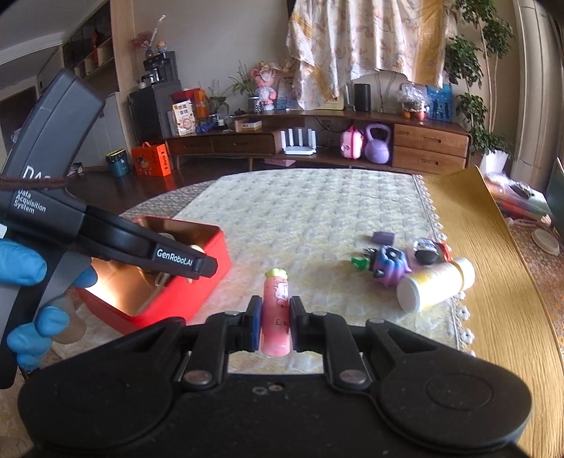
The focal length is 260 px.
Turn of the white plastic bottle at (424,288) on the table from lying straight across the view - 10 degrees
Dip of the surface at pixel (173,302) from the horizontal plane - 89 degrees
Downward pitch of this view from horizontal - 32 degrees
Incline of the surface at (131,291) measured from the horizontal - 2 degrees
